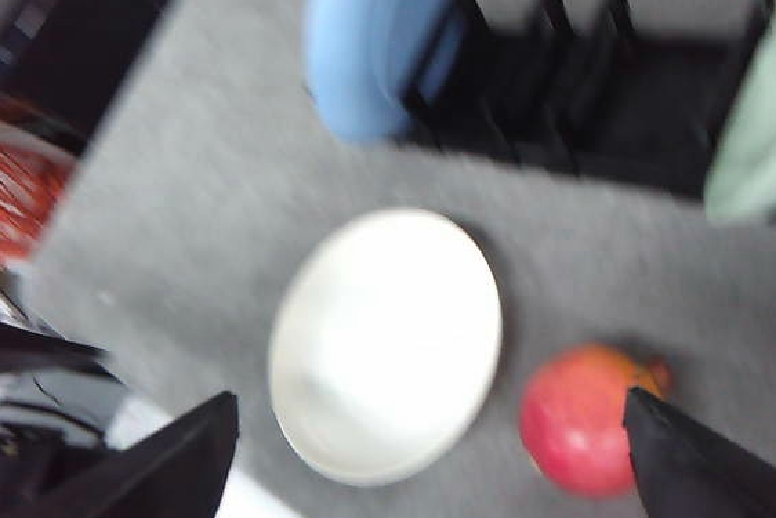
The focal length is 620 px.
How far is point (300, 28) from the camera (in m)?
0.697
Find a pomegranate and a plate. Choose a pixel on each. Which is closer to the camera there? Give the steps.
Pomegranate: at (580, 417), depth ≈ 31.2 cm
Plate: at (387, 340), depth ≈ 47.4 cm
Compare the depths: 31.2 < 47.4
Closer to the camera: pomegranate
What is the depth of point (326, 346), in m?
0.498
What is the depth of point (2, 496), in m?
0.478
